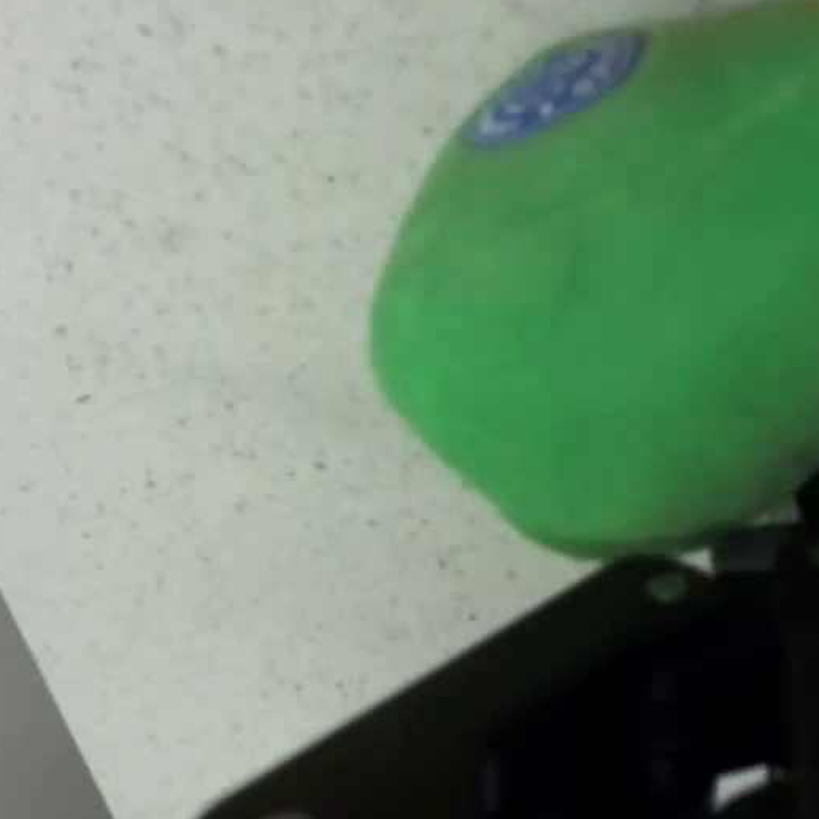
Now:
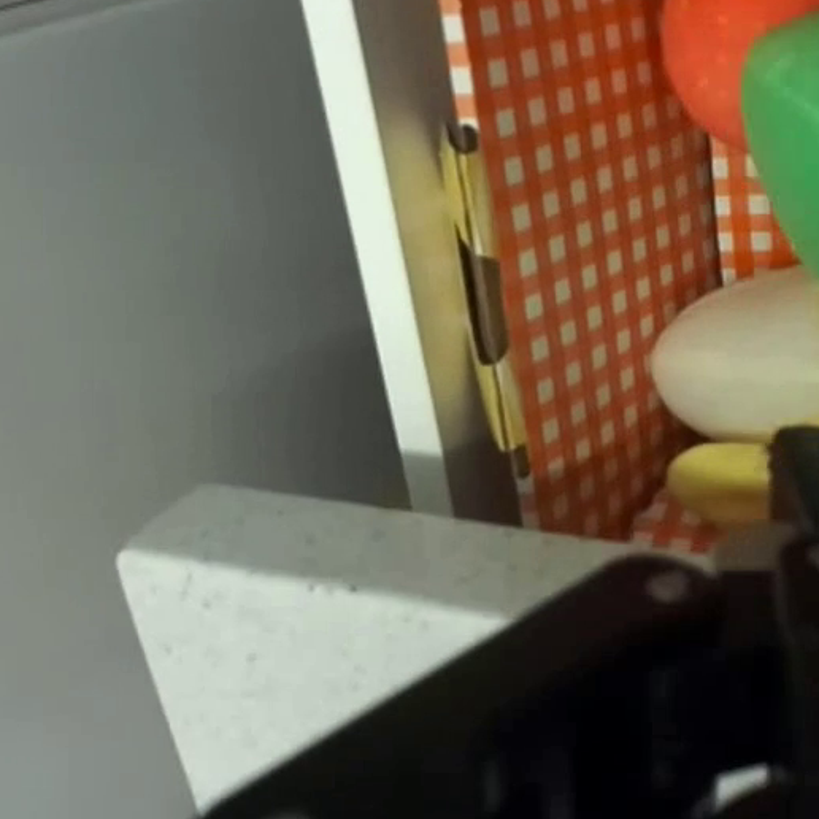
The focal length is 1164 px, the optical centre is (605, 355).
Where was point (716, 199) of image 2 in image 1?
out of view
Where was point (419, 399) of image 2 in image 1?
out of view
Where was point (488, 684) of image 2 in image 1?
on the gripper
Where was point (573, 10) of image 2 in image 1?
out of view
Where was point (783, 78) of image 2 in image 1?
out of view
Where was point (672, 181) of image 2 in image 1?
out of view
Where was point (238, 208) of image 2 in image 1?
out of view
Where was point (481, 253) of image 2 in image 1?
out of view
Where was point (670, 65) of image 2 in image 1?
out of view
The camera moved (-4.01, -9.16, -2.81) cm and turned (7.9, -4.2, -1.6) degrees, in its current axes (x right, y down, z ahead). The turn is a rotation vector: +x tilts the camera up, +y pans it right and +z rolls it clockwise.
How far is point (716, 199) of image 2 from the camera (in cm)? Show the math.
Match in image 1: out of view, so can't triangulate
Estimated depth: about 32.1 cm
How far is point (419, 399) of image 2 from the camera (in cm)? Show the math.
Match in image 1: out of view, so can't triangulate
Estimated depth: about 29.7 cm
